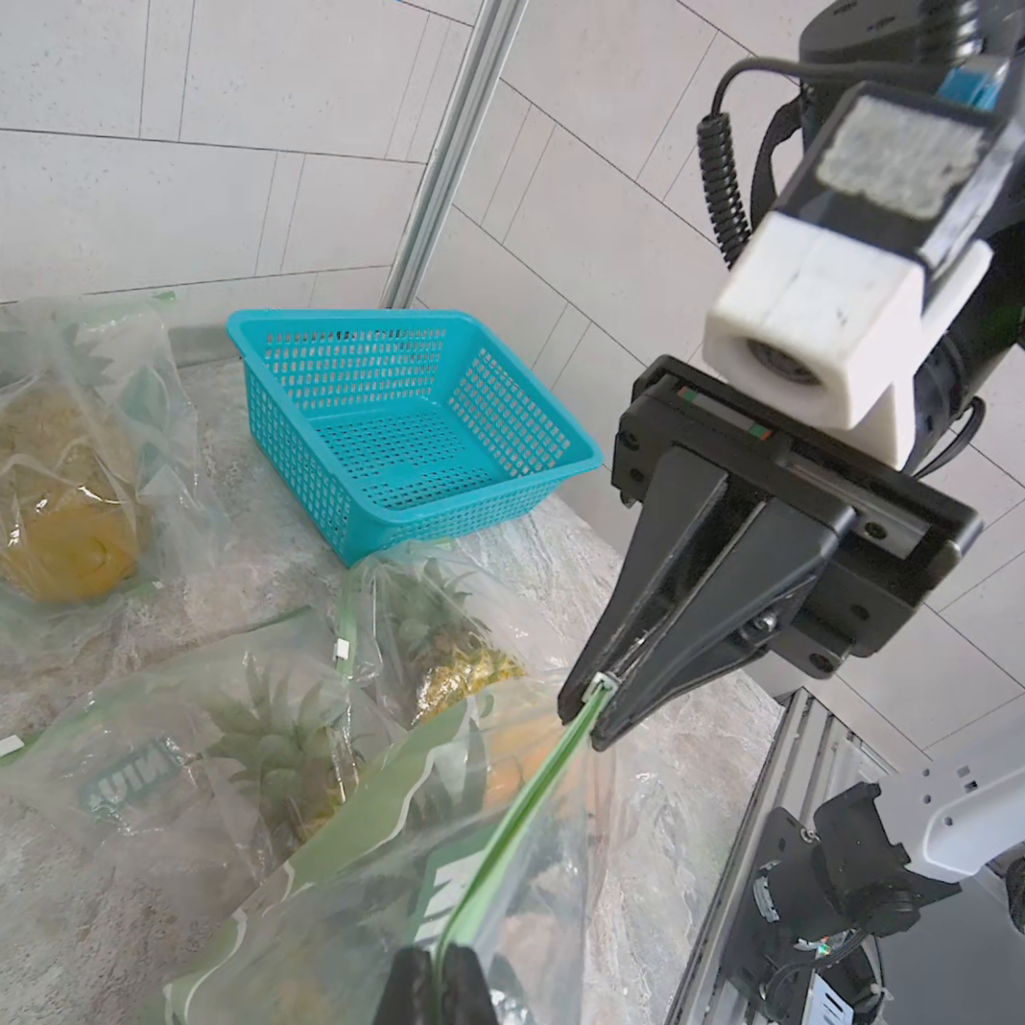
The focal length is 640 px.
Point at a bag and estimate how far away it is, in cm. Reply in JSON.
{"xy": [36, 401], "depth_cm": 39.9}
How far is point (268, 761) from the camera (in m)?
0.45
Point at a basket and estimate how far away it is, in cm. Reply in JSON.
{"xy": [407, 425], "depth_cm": 77.6}
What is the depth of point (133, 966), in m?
0.35
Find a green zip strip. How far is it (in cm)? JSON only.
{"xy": [464, 925], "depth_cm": 9.8}
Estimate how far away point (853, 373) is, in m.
0.11
